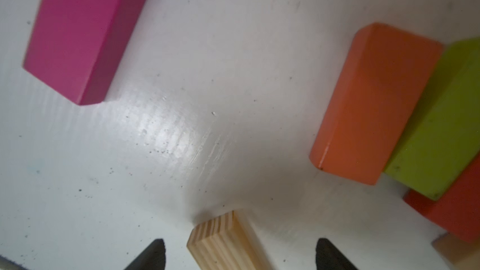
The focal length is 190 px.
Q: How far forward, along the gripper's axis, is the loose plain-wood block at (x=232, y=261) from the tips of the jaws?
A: 0.7cm
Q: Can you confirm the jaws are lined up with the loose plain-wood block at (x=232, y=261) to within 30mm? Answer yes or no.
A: Yes
